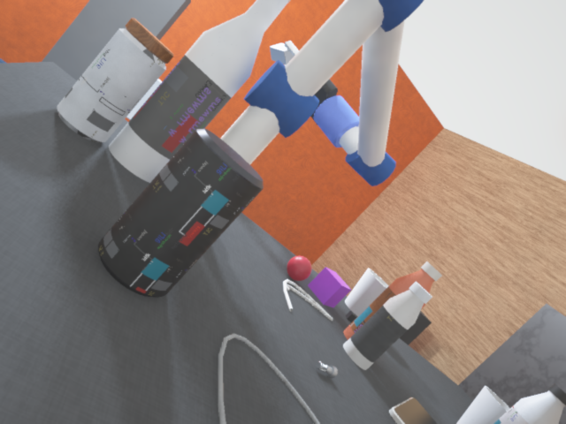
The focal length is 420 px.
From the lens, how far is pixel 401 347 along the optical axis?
0.916m

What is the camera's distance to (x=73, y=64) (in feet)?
7.242

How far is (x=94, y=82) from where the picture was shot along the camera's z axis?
0.467 m

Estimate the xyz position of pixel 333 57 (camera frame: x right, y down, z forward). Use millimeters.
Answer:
(61, -184, 500)

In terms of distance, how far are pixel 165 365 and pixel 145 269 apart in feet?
0.225

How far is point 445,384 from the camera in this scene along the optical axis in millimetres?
956

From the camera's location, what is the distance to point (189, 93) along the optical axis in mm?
498

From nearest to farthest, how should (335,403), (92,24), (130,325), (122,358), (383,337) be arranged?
(122,358) → (130,325) → (335,403) → (383,337) → (92,24)

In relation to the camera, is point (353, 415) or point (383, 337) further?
point (383, 337)

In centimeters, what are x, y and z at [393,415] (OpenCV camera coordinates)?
(13.2, 24.5, 50.4)

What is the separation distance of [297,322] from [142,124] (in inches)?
12.24

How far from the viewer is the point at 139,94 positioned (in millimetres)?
492

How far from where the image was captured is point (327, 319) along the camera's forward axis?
649mm

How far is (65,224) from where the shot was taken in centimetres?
31.1

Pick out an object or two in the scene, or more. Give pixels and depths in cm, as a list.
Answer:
- jar (114, 82): 46.8 cm
- block (329, 287): 70.9 cm
- box (280, 54): 91.0 cm
- ball (299, 268): 66.6 cm

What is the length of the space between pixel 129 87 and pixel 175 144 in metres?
0.083

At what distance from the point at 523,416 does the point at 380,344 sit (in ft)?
0.794

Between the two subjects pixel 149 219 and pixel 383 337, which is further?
pixel 383 337
